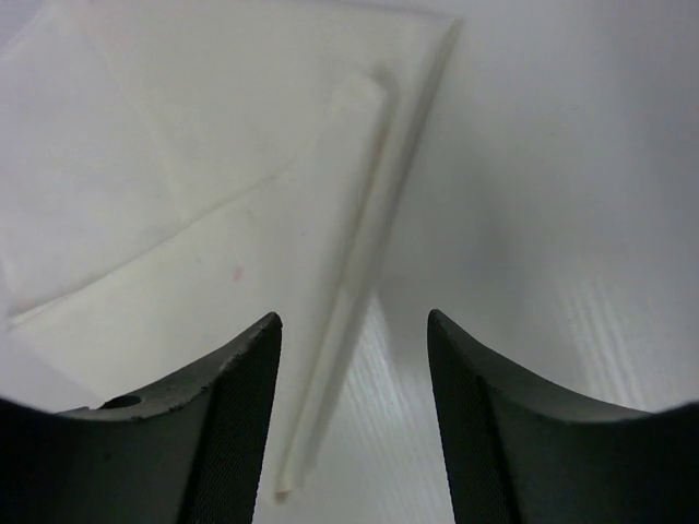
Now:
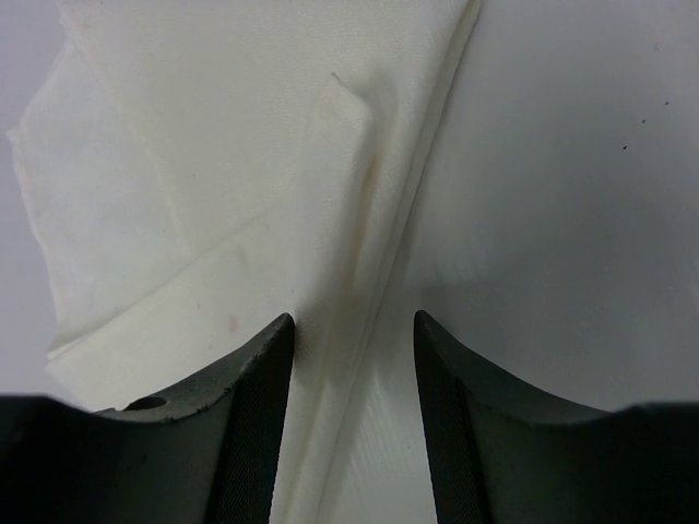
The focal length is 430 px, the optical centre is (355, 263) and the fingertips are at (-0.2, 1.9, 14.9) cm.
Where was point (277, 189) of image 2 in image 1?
[286, 158]
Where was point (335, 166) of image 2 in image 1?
[352, 140]
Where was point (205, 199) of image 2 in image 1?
[208, 166]
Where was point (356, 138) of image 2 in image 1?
[373, 119]
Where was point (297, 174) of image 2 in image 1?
[306, 146]
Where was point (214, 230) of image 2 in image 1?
[217, 194]
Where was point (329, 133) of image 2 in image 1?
[349, 111]
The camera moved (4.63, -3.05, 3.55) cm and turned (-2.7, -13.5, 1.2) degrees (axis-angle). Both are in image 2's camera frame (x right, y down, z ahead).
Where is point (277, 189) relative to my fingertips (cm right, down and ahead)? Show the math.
In image 1: (286, 158)
Lens distortion: small
With the camera's turn undone = (286, 158) rotated by (2.7, 13.5, -1.2) degrees = (385, 138)
Parallax in x = 385 - 277 = 108 px
Pixels from centre = 385 - 355 = 30 px
Depth = (focal length · move right - pixels from centre · move ahead) / parallax = (430 · 4.63 - 30 · 3.55) / 108 = (1990.9 - 106.5) / 108 = 1884.4 / 108 = 17.4 cm
Right of the camera = (x - centre x) · depth / focal length = (277 - 355) · 17.4 / 430 = -3.2 cm
Down from the camera = (y - centre y) · depth / focal length = (189 - 263) · 17.4 / 430 = -3.0 cm
From the fingertips = (right, down, depth) - fingertips = (-3.2, -3.0, 17.4) - (-0.2, 1.9, 14.9) = (-3.0, -4.9, 2.5) cm
Would closing now pinch that exact spot? no
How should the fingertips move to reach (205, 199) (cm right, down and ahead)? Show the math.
In image 1: (208, 166)
Lens distortion: small
With the camera's turn undone = (208, 166) rotated by (2.7, 13.5, -1.2) degrees = (311, 152)
Parallax in x = 311 - 205 = 106 px
Pixels from centre = 311 - 355 = -44 px
Depth = (focal length · move right - pixels from centre · move ahead) / parallax = (430 · 4.63 - (-44) · 3.55) / 106 = (1990.9 - (-156.2)) / 106 = 2147.1 / 106 = 20.3 cm
Right of the camera = (x - centre x) · depth / focal length = (205 - 355) · 20.3 / 430 = -7.1 cm
Down from the camera = (y - centre y) · depth / focal length = (199 - 263) · 20.3 / 430 = -3.0 cm
From the fingertips = (right, down, depth) - fingertips = (-7.1, -3.0, 20.3) - (-0.2, 1.9, 14.9) = (-6.9, -4.9, 5.4) cm
Would closing now pinch that exact spot? no
